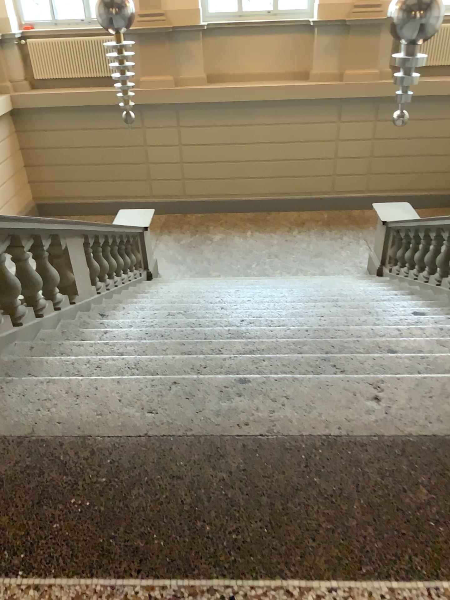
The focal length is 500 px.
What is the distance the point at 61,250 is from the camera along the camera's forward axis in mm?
3834

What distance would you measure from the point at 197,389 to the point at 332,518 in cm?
85

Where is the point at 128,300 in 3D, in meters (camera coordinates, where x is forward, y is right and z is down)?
(4.37, -0.83, 0.06)

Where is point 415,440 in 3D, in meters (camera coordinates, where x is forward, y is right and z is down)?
(1.83, 0.70, 0.54)

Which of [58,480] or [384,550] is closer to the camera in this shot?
[384,550]

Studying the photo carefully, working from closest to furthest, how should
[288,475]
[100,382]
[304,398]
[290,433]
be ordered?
[288,475] → [290,433] → [304,398] → [100,382]

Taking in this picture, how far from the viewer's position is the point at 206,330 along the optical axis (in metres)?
3.34

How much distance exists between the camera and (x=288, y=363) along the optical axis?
2.52 meters

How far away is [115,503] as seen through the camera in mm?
1636

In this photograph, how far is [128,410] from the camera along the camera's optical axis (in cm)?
202

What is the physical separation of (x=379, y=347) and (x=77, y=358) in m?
1.65

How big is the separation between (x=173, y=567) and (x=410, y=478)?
32.7 inches

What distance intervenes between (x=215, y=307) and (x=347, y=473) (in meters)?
2.50

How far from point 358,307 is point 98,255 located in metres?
2.52

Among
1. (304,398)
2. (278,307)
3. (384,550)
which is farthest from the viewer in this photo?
(278,307)

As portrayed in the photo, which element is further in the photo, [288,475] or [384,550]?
[288,475]

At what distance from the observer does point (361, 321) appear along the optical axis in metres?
3.48

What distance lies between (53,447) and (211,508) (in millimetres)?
644

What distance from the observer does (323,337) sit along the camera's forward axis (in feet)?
9.89

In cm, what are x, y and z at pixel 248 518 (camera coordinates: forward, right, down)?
(158, 8, 71)

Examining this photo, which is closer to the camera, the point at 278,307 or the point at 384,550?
the point at 384,550

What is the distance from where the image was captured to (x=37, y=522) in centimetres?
159

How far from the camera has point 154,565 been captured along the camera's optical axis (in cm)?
146
